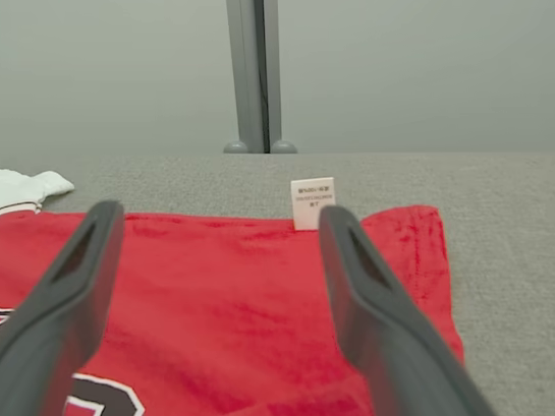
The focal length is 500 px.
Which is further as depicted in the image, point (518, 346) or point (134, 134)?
point (134, 134)

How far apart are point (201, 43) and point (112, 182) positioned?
339mm

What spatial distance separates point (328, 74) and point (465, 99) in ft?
0.596

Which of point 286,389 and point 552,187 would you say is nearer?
point 286,389

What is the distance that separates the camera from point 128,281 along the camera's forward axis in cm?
27.4

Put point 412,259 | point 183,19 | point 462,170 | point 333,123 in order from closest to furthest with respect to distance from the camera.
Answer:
point 412,259 → point 462,170 → point 183,19 → point 333,123

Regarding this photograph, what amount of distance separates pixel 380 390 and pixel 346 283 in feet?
0.059

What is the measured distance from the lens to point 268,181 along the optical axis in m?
0.387

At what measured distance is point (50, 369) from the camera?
0.223 feet

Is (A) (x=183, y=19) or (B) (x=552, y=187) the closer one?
(B) (x=552, y=187)

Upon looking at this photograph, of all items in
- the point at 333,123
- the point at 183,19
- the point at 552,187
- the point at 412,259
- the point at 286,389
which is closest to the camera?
the point at 286,389

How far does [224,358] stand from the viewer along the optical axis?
230 mm

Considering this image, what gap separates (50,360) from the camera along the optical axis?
0.225ft

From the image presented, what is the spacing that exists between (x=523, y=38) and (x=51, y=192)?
0.572m

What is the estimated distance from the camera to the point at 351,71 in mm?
666

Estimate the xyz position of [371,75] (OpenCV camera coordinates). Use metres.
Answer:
(0.121, -0.176, 0.666)

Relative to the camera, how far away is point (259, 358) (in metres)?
0.227

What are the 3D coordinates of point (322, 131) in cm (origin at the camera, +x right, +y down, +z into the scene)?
(6.1, -11.0, 71.7)

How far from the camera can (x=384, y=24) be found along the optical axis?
2.067ft

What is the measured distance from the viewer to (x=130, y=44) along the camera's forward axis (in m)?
0.669

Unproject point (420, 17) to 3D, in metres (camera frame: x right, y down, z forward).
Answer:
(0.173, -0.236, 0.621)

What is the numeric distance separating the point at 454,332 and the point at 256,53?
1.702 ft

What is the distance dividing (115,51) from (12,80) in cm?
18.2
